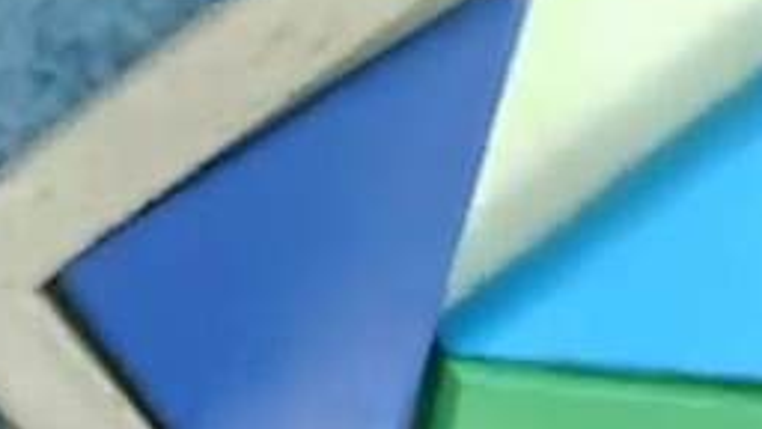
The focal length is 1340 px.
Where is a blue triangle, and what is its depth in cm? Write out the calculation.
Pixel: (266, 308)
Edges: (149, 211), (445, 290)
Size in pixels = √((445 - 149)² + (290 - 211)²) = 306 px
Real size ≈ 2.7 cm
Distance = focal length · real size / size in pixels = 1340 · 2.7 / 306 = 11.8 cm
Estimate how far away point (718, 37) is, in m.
0.118
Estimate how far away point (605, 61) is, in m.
0.119
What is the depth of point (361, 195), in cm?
11.7
